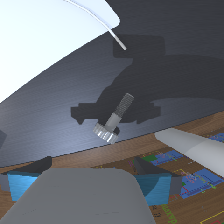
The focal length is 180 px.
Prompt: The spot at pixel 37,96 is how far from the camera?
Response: 0.28 m

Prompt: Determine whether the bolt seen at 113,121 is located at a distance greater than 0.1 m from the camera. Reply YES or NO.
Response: YES

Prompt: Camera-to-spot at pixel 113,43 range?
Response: 0.29 m

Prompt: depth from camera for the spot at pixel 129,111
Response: 0.29 m

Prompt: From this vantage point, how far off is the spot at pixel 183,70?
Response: 0.29 m

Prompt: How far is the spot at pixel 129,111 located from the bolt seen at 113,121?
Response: 0.04 m

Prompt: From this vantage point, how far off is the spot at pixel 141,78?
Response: 0.29 m

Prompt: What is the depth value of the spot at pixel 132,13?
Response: 0.29 m

